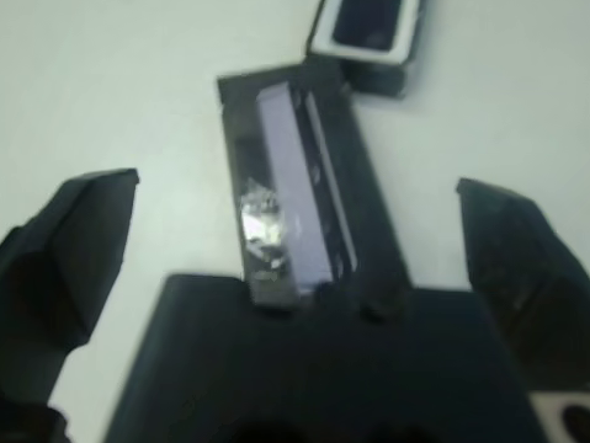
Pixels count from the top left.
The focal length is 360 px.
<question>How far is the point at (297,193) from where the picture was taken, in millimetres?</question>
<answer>around 140 mm</answer>
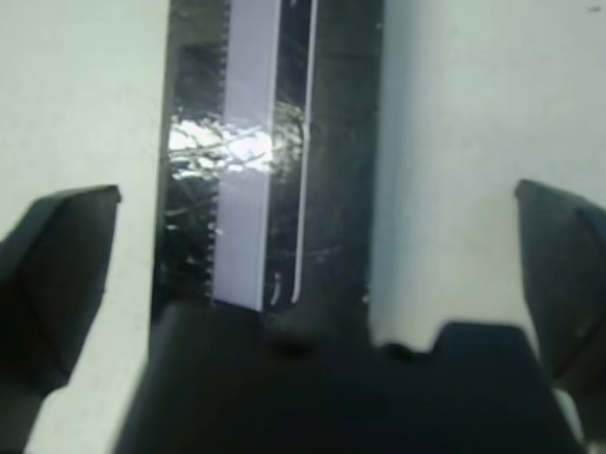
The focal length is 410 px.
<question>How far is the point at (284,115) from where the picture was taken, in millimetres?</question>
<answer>around 108 mm</answer>
